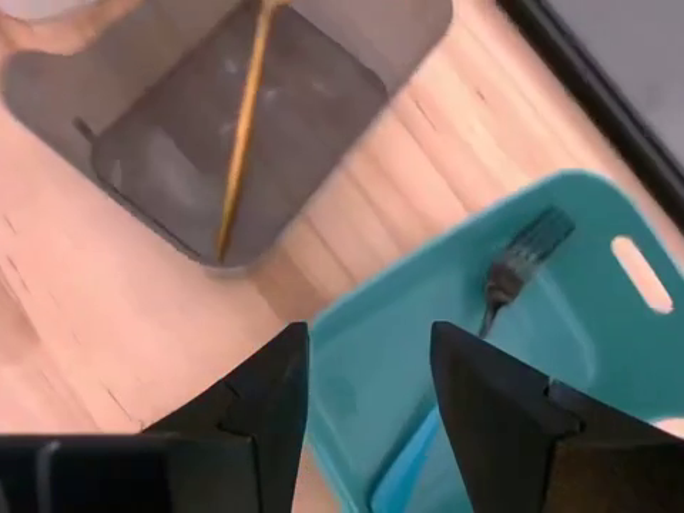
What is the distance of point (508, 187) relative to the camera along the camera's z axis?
0.327 metres

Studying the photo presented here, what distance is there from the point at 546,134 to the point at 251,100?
218 mm

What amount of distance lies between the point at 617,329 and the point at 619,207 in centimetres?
8.3

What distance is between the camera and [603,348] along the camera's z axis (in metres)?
0.298

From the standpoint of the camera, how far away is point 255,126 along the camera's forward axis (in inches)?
11.71

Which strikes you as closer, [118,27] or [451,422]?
[451,422]

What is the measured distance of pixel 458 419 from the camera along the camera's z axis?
0.091 meters

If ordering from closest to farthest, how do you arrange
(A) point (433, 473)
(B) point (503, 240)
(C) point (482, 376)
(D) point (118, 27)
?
(C) point (482, 376)
(D) point (118, 27)
(A) point (433, 473)
(B) point (503, 240)

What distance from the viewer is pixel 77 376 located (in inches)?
9.65

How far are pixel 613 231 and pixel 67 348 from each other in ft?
1.011

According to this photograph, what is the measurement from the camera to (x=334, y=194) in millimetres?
299

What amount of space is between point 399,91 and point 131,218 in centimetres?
19.7

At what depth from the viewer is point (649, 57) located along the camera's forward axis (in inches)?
15.01

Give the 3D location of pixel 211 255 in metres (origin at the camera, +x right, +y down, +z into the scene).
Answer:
(-0.078, 0.000, 0.274)

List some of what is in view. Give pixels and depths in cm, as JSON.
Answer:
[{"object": "blue-handled fork", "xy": [506, 278], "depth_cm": 28.1}]

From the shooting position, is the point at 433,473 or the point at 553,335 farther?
the point at 553,335

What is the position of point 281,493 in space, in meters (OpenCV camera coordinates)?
(-0.010, 0.039, 0.074)

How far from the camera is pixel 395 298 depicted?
286 millimetres
